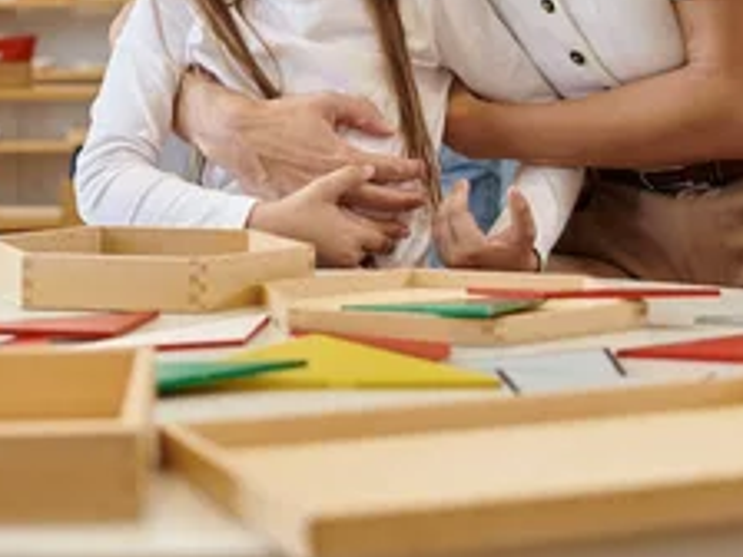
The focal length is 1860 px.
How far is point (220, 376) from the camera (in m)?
0.848
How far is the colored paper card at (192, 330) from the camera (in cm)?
102.8
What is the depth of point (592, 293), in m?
1.136
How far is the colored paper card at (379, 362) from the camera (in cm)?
87.2
